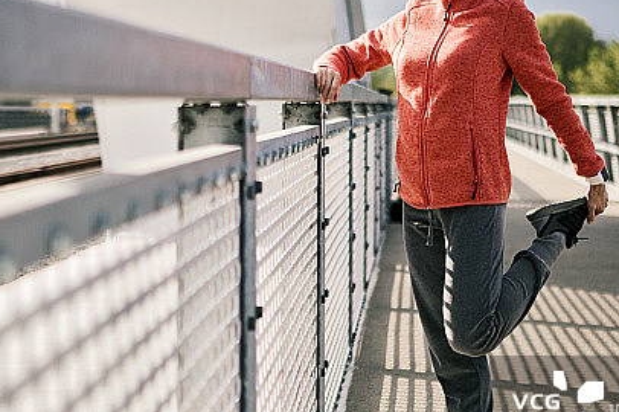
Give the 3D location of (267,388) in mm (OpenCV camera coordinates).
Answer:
(-95, 412, 2364)

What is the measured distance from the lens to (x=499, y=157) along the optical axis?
3.26 m

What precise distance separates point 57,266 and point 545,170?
22.2m

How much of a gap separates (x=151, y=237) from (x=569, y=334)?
5229 mm

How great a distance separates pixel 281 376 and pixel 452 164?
3.14ft

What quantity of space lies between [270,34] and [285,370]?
12.5 metres

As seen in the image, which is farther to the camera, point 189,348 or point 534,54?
point 534,54

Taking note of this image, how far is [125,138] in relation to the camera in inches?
533

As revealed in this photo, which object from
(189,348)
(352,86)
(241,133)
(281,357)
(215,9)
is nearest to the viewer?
(189,348)

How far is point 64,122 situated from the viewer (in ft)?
185

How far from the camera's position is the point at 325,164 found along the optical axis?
386 cm

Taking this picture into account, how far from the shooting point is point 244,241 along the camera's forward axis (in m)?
1.91

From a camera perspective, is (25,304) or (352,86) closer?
(25,304)

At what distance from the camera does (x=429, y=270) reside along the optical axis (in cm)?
348

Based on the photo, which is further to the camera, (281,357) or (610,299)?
(610,299)

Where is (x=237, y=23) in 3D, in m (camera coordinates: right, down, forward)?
(-1.04, -2.61, 15.02)

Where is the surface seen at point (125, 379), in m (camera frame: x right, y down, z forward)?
(-0.20, 0.19, 1.12)

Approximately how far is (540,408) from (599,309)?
93.1 inches

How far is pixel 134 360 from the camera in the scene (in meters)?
1.14

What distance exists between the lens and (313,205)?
3475mm

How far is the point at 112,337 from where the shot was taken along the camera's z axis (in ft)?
3.43

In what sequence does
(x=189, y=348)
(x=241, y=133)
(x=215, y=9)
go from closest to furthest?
(x=189, y=348), (x=241, y=133), (x=215, y=9)

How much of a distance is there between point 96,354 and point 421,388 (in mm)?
4096
